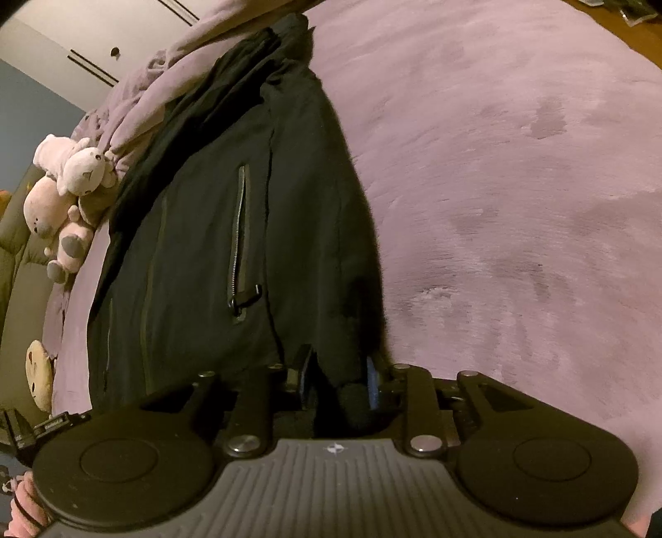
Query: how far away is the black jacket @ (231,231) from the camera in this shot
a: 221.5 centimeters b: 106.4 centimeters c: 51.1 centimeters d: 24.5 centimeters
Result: d: 24.5 centimeters
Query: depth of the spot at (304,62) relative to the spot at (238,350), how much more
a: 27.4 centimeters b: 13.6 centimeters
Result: b: 13.6 centimeters
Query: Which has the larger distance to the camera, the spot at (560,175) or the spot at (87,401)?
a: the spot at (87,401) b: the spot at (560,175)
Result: a: the spot at (87,401)
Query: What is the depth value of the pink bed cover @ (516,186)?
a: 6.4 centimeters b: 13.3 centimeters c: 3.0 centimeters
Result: b: 13.3 centimeters
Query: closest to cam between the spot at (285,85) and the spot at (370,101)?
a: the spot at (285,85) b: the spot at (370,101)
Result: b: the spot at (370,101)
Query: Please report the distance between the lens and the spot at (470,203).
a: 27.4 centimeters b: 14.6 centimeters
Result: b: 14.6 centimeters
